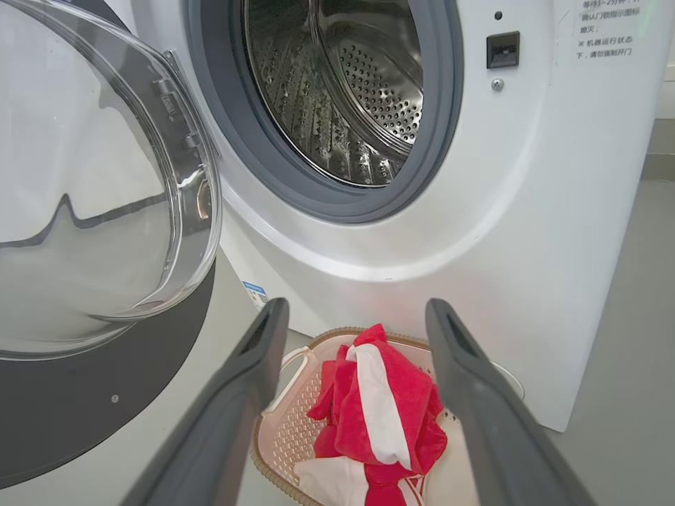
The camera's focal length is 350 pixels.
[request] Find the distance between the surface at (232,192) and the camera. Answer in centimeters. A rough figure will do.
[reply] 51 centimeters
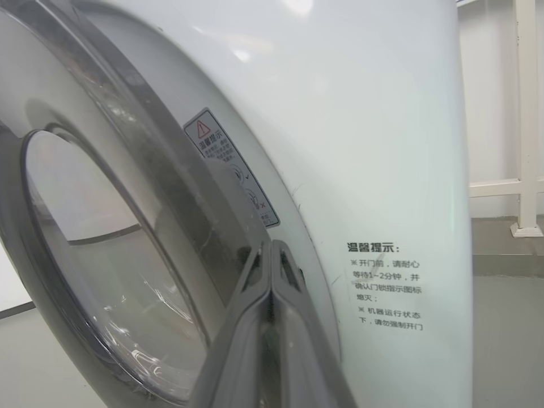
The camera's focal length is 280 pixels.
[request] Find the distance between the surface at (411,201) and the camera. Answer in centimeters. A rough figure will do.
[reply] 10 centimeters
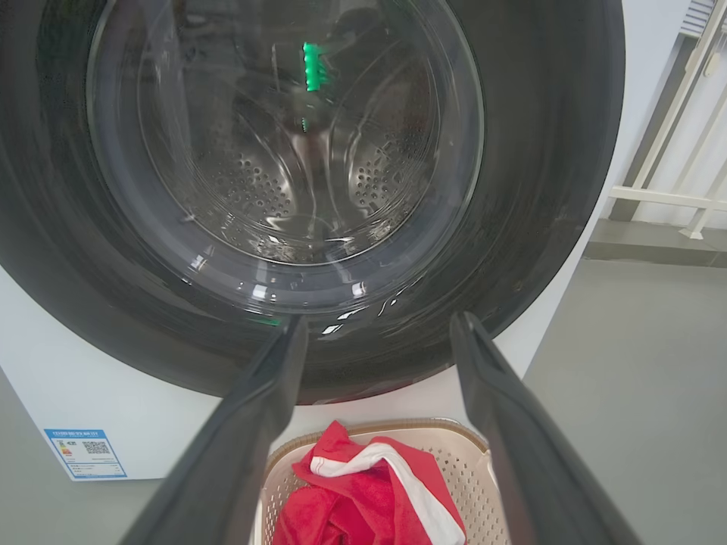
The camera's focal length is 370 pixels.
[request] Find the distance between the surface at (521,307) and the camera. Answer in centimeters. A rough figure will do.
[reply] 34 centimeters
